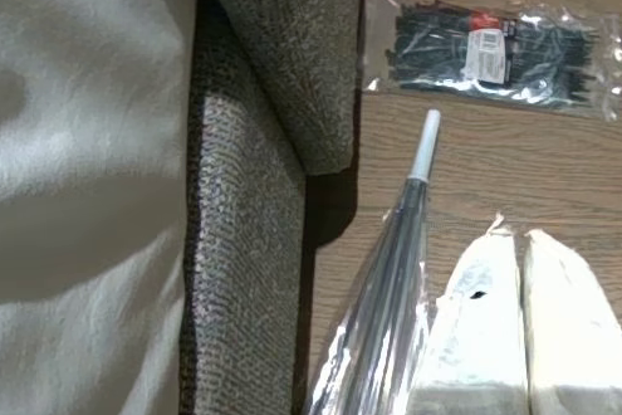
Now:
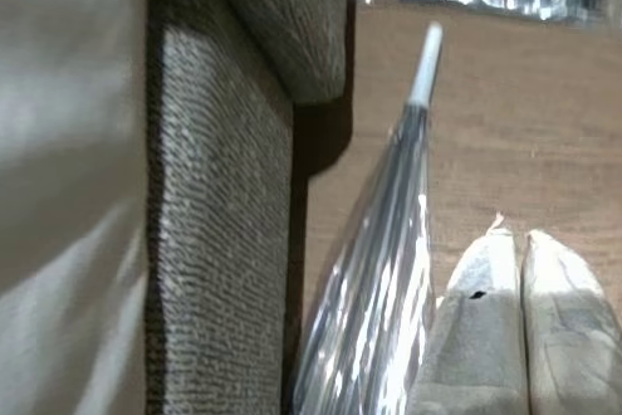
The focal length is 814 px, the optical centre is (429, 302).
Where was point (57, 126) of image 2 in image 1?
[125, 156]
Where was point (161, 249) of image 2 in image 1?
[195, 280]
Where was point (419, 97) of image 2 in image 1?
[419, 173]
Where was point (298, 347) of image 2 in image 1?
[304, 405]
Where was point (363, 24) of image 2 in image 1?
[368, 109]
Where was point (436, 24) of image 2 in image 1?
[434, 109]
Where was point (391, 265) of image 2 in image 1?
[392, 326]
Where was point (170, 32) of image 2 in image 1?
[208, 96]
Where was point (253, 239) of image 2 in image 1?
[270, 287]
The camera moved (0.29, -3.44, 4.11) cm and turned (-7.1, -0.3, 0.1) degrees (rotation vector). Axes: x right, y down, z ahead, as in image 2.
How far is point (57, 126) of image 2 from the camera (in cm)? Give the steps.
Same point in image 1: (125, 156)
Lens distortion: small
Without the rotation = (125, 156) rotated by (7.1, 0.3, -0.1) degrees = (120, 50)
Shift in y = 50 − 126 = -76 px
Pixels from centre = 50 − 302 = -252 px
Depth = (focal length × move down − pixels from centre × move ahead) / shift = (814 × (-3.44) − (-252) × 4.11) / (-76) = (-2800.16 − (-1035.72)) / (-76) = -1764.44 / (-76) = 23.2 cm
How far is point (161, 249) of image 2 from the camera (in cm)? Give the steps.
Same point in image 1: (195, 280)
Lens distortion: small
Without the rotation = (195, 280) rotated by (7.1, 0.3, -0.1) degrees = (197, 179)
Shift in y = 179 − 249 = -70 px
Pixels from centre = 179 − 302 = -123 px
Depth = (focal length × move down − pixels from centre × move ahead) / shift = (814 × (-3.44) − (-123) × 4.11) / (-70) = (-2800.16 − (-505.53)) / (-70) = -2294.63 / (-70) = 32.8 cm
